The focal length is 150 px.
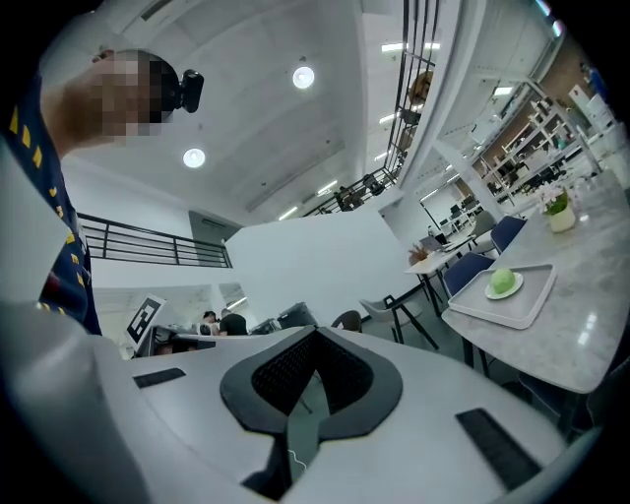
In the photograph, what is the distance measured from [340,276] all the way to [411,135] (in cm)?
422.1

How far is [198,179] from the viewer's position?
3991mm

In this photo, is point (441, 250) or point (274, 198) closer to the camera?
point (441, 250)

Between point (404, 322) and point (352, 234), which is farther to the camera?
point (352, 234)

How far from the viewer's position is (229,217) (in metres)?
5.430

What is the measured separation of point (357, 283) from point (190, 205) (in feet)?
17.958

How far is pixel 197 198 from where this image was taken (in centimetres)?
411.4

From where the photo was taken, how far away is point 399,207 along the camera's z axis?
555.3 cm

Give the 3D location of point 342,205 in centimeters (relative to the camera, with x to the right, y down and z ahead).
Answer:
(105.8, -202.7, 563.7)

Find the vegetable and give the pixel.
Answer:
(502, 281)

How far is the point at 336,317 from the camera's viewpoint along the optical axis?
308.9 centimetres

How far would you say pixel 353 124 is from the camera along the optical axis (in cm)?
430.1

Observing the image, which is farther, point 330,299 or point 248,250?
point 248,250

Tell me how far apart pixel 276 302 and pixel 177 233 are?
319.5 centimetres

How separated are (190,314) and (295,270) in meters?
4.526

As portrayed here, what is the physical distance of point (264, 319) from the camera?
3473mm

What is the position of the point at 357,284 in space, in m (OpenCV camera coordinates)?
(0.921, 0.617, 3.117)

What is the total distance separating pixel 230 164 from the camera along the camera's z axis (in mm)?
4276
